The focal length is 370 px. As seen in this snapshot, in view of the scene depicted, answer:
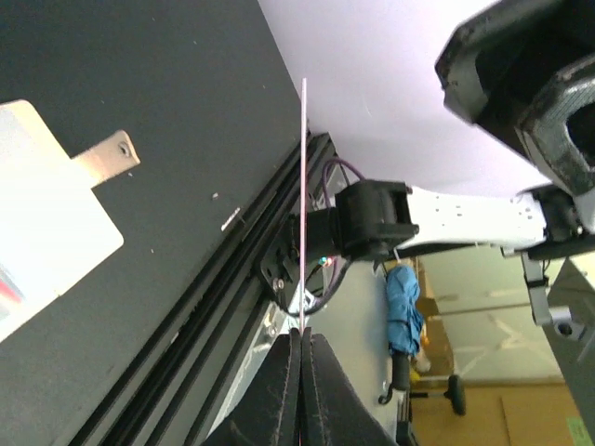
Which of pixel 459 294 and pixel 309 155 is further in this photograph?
pixel 459 294

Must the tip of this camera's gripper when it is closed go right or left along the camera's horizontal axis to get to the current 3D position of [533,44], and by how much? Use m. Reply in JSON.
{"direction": "right", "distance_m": 0.098}

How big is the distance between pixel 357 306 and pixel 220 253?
0.364 metres

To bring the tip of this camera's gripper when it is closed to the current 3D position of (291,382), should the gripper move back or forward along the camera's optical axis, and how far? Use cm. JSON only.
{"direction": "back", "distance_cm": 2.7}

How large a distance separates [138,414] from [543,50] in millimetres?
306

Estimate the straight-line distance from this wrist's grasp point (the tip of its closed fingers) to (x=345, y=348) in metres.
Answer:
0.496

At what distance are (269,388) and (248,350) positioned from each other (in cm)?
30.4

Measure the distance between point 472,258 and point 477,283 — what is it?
262 mm

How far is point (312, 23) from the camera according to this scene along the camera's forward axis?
24.21 inches

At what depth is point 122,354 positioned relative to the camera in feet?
0.784

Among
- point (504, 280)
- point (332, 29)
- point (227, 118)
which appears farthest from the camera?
point (504, 280)

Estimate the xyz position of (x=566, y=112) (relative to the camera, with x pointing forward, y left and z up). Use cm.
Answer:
(10.5, -7.8, 3.3)

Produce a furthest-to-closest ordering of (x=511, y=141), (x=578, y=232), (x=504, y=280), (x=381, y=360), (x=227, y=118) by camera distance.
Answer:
1. (x=504, y=280)
2. (x=381, y=360)
3. (x=578, y=232)
4. (x=227, y=118)
5. (x=511, y=141)

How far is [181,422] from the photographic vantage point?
0.872 ft

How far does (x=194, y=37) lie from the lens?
0.389 meters

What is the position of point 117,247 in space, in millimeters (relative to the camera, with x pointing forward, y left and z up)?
(250, 125, -15)

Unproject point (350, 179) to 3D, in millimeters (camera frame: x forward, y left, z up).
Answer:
(761, -109, 96)

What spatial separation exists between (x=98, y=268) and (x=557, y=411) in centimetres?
414.2

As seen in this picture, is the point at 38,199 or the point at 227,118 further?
the point at 227,118

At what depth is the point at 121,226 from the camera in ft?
0.848

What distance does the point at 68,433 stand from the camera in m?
0.201

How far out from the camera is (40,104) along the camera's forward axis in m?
0.226

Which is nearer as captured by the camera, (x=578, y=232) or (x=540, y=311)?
(x=578, y=232)

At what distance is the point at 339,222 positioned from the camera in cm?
41.7

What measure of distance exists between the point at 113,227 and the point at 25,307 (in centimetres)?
7.5

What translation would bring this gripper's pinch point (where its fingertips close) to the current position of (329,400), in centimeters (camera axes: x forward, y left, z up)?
(-3.6, -0.5, 0.4)

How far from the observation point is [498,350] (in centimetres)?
351.1
